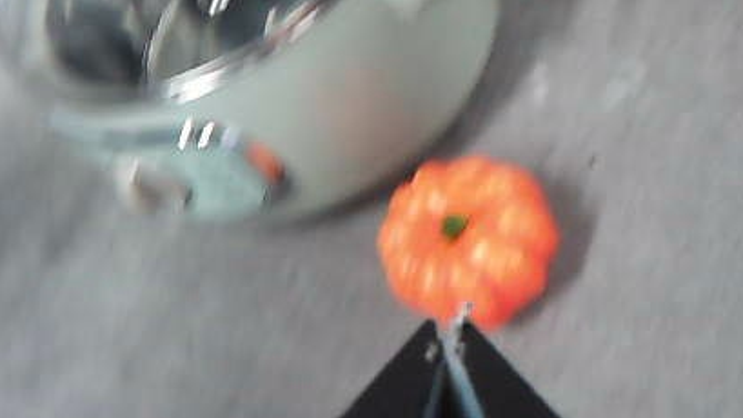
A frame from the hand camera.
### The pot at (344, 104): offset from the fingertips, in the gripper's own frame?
1.8 in to the left, 1.2 in down, 9.8 in forward

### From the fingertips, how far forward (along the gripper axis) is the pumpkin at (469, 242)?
8.3 in

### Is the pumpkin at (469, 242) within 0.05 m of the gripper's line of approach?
Nope

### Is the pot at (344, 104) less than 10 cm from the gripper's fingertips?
Nope

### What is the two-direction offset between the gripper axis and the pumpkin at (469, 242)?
0.4 in to the right, 3.2 in down

